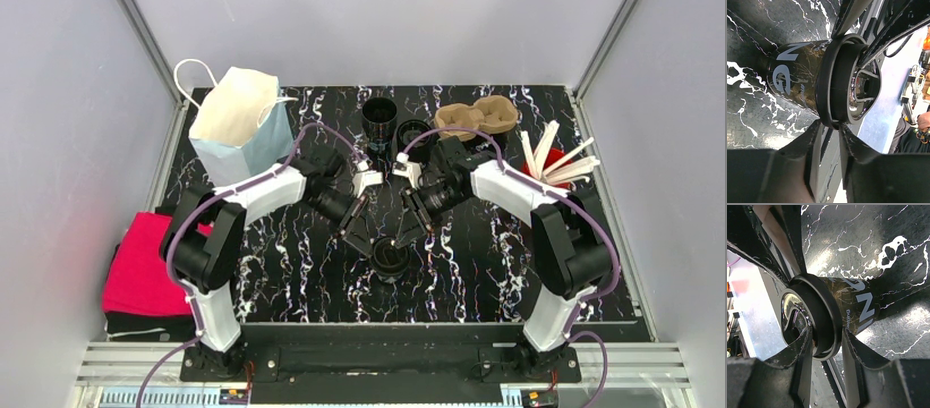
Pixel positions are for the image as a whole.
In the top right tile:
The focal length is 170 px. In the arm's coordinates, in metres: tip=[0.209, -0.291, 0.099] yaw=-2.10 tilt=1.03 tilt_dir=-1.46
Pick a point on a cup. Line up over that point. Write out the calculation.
Cup: pixel (794, 80)
Going straight down, the gripper lands at: (770, 103)
Gap right in the picture ≈ -0.016 m (measured in the arm's xy plane; from this camera angle, the point appears right of the landing spot)
Gap up in the picture ≈ 0.038 m
Picture right, in the arm's axes = (cos(yaw), sin(yaw)) = (cos(-2.10), sin(-2.10)) = (-0.505, -0.863)
Picture up, in the arm's axes = (-sin(yaw), cos(yaw)) = (0.863, -0.505)
Move = gap right · picture right + gap up · picture up = -0.016 · (-0.505, -0.863) + 0.038 · (0.863, -0.505) = (0.041, -0.005) m
Goal = tip + move = (0.209, -0.291) + (0.041, -0.005) = (0.250, -0.296) m
Distance to move = √(0.041² + (-0.005)²) = 0.041 m
Already lined up (within 0.02 m)? 0.041 ≥ 0.02, so no
